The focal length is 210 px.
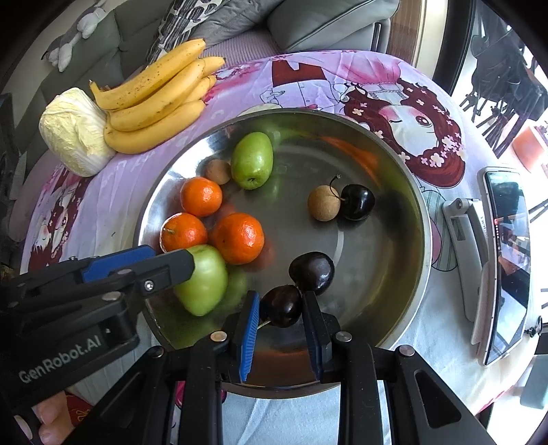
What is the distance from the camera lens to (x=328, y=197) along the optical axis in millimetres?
143

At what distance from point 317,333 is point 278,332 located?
0.068m

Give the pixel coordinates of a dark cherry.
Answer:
(281,306)

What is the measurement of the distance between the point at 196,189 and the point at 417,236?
0.168 metres

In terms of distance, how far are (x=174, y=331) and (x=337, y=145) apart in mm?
202

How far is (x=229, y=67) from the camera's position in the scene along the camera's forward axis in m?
0.295

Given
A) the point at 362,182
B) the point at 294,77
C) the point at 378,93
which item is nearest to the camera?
the point at 362,182

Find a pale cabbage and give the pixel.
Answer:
(74, 137)

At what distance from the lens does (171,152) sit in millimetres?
217

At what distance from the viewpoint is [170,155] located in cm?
21.5

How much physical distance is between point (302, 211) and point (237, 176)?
60 mm

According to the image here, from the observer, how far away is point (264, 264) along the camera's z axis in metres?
0.159

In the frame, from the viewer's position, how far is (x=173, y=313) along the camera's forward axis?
5.57 inches

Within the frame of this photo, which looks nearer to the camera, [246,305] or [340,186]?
[246,305]

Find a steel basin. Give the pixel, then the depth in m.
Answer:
(394, 274), 0.129 m

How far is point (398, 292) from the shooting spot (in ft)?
0.388

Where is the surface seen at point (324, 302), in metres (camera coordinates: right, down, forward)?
(0.033, 0.043, 0.142)

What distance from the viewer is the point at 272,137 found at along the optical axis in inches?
7.30

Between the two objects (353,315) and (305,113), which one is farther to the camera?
(305,113)

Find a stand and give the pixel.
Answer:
[469,256]

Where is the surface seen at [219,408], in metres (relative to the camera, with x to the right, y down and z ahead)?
(-0.017, 0.050, 0.046)
